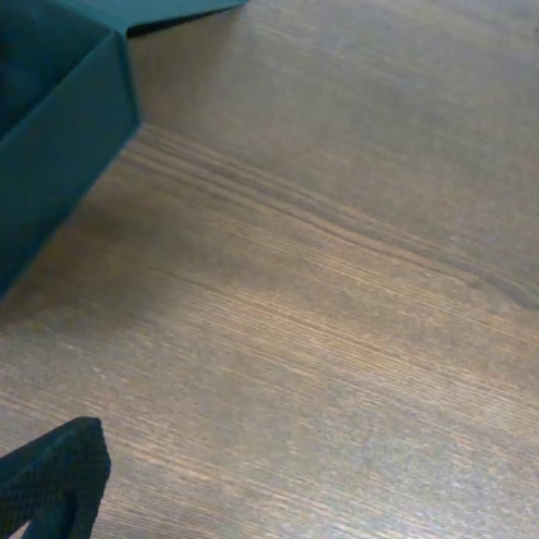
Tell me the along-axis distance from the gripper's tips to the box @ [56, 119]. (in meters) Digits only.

0.204

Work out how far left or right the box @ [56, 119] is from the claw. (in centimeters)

left 15.8

